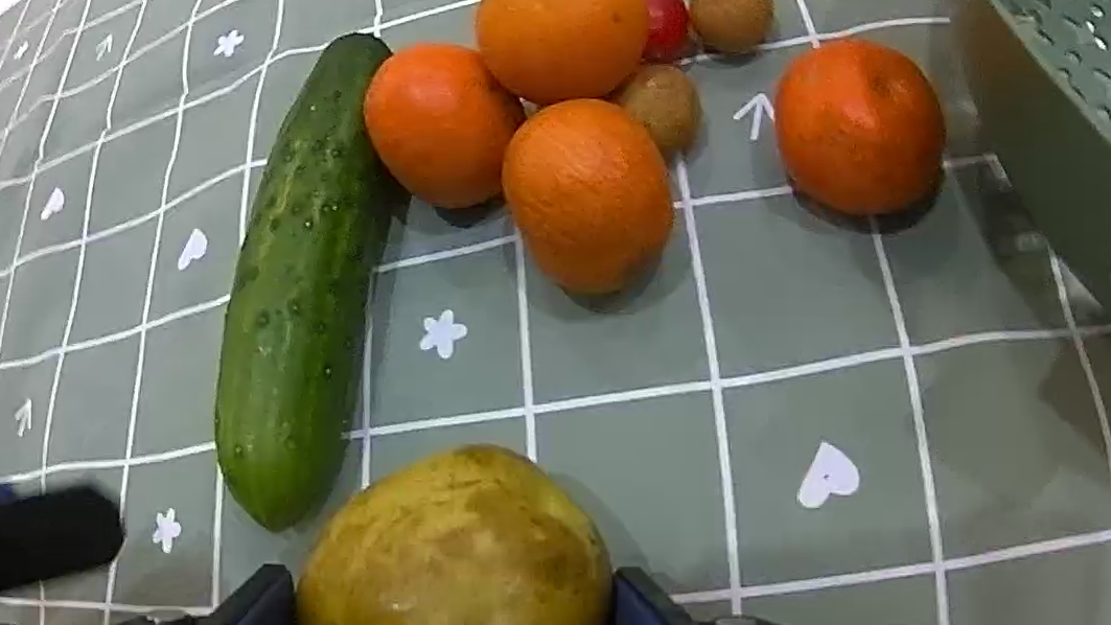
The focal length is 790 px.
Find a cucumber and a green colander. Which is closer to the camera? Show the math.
Cucumber: at (321, 213), depth ≈ 20.5 cm
Green colander: at (1082, 67), depth ≈ 15.4 cm
Depths: 15.4 < 20.5
Closer: green colander
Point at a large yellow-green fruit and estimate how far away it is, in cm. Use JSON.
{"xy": [455, 591], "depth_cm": 11.8}
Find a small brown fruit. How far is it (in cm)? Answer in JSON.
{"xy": [727, 1], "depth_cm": 18.6}
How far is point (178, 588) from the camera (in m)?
0.22
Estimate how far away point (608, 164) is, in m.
0.16
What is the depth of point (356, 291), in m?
0.21
